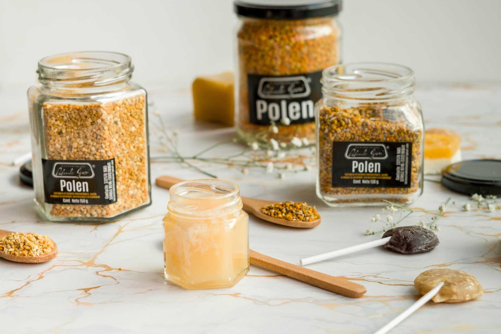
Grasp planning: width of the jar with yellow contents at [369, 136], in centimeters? I'd put it at 6.7 cm.
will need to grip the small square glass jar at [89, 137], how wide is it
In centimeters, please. roughly 7.1 cm
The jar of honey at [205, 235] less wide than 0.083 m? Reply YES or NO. YES
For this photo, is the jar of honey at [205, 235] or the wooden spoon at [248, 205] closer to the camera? The jar of honey.
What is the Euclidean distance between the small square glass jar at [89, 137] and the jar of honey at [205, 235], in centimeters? I get 11.6 cm.
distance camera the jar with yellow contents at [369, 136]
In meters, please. It's 0.552 m away.
